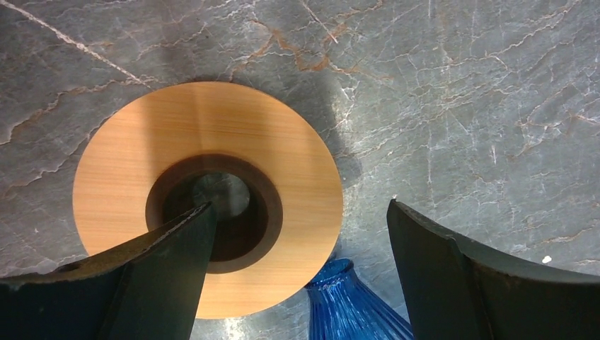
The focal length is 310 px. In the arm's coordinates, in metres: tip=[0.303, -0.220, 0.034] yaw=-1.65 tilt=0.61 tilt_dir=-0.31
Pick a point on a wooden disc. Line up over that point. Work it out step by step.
Wooden disc: pixel (192, 120)
Where the gripper would land: (301, 208)
Error right in the image ≈ -0.046 m
Error up in the image ≈ 0.045 m
Image right, in the arm's axes = (cos(yaw), sin(yaw)) = (cos(-1.65), sin(-1.65)) = (-0.079, -0.997)
Image up, in the arm's axes = (-sin(yaw), cos(yaw)) = (0.997, -0.079)
Move = error right × image right + error up × image up = -0.046 × (-0.079, -0.997) + 0.045 × (0.997, -0.079) = (0.048, 0.042) m
Target = tip + move = (0.303, -0.220) + (0.048, 0.042) = (0.351, -0.178) m
Distance to move = √(0.048² + 0.042²) = 0.064 m
Lined up before the move (within 0.02 m)? 0.064 ≥ 0.02, so no
